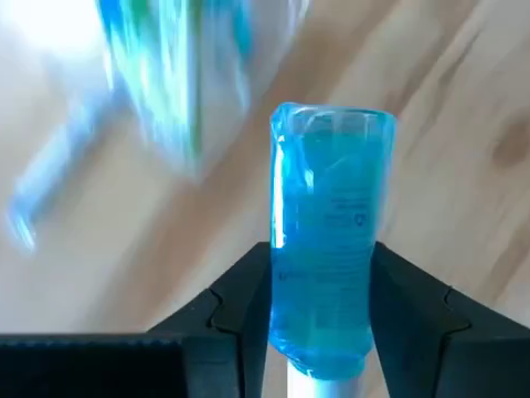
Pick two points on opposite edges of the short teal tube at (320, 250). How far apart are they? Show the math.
Physical size ≈ 2.7 cm
Opposite edges: (270, 247), (372, 255)
Size in pixels = √((372 − 270)² + (255 − 247)²) = 102 px
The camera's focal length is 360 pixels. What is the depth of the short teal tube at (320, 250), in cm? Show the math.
Distance from the camera = focal length × physical size ÷ size in pixels = 360 × 2.7 ÷ 102 = 9.5 cm
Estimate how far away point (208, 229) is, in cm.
21.1
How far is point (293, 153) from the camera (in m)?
0.091
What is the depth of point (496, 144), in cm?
21.6
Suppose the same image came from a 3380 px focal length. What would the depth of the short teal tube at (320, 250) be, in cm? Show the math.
Distance from the camera = focal length × physical size ÷ size in pixels = 3380 × 2.7 ÷ 102 = 89.5 cm
